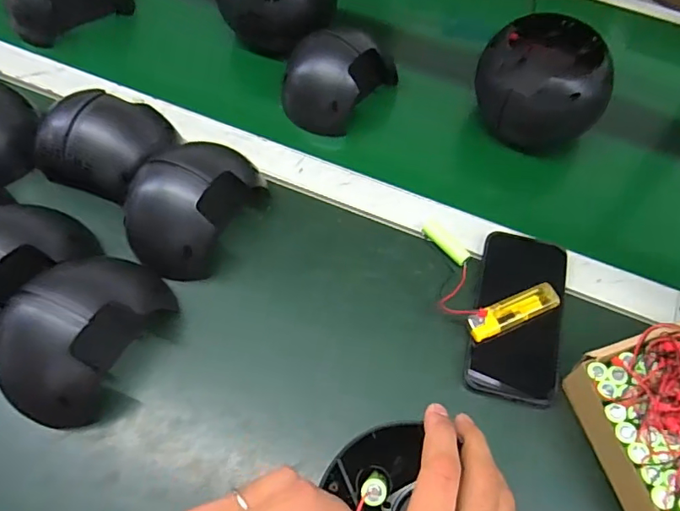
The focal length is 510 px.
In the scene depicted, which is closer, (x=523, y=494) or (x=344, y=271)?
(x=523, y=494)

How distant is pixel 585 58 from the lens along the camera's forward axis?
0.471 m

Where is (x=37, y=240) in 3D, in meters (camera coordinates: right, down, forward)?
(-0.226, -0.011, 0.413)

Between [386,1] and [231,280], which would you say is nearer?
[231,280]

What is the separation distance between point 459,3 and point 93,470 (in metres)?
0.712

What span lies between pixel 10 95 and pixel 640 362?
0.601 metres

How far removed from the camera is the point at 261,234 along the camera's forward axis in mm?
463

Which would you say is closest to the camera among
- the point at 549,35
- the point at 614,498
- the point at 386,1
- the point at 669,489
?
the point at 669,489

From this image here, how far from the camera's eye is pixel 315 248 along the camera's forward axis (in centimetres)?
45.2

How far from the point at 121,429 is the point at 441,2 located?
674 millimetres

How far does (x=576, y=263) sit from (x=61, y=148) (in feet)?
1.503

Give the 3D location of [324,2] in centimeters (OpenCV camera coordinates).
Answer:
(-1.5, -28.3, 58.5)

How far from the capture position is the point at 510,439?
366 millimetres

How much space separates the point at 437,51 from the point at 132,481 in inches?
26.13

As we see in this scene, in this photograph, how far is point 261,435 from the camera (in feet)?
1.261

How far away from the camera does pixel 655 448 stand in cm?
31.4

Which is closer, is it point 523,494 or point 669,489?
point 669,489

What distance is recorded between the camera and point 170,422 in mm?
389

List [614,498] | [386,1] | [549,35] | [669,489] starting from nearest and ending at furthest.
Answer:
[669,489]
[614,498]
[549,35]
[386,1]

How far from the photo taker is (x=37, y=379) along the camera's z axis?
1.214 ft

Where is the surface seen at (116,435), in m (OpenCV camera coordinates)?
(-0.158, 0.129, 0.381)

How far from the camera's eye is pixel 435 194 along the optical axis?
0.629m

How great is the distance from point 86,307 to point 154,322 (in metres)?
0.054
